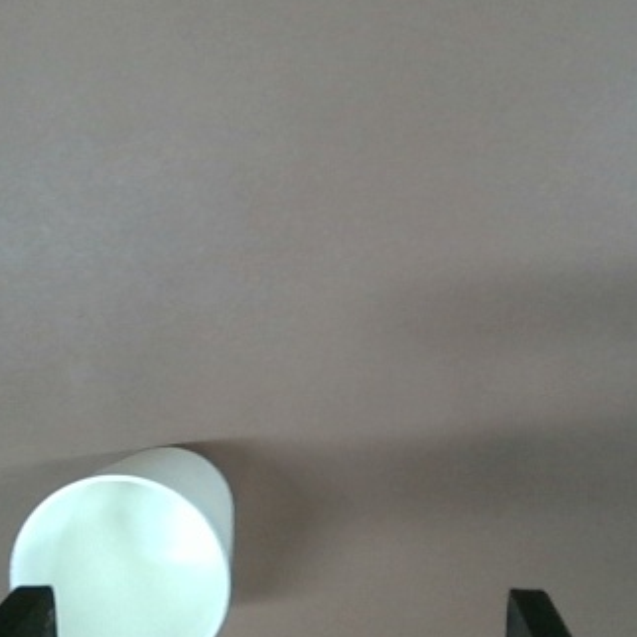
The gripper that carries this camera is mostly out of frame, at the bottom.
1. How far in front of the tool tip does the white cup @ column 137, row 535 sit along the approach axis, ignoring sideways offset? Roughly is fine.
approximately 0.18 metres
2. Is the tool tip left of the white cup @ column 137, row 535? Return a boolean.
false
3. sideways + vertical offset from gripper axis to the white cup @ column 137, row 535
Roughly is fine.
left: 0.08 metres and down: 0.04 metres
